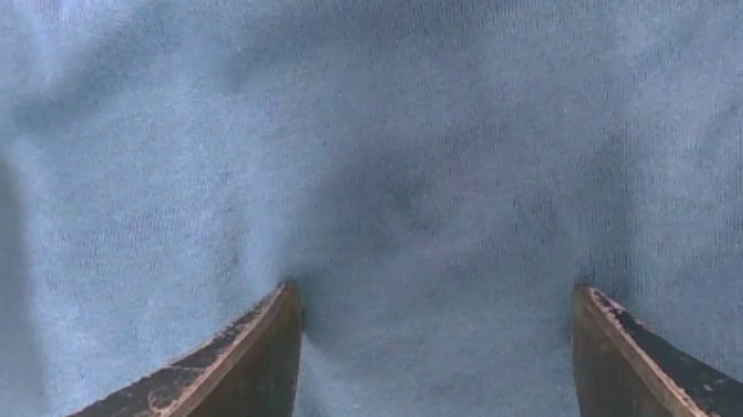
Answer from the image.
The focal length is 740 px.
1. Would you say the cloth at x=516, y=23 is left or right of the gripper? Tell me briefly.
Right, that's it.
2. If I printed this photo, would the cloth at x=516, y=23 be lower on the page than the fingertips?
No.
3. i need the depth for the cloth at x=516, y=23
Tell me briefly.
Approximately 5.2 in.
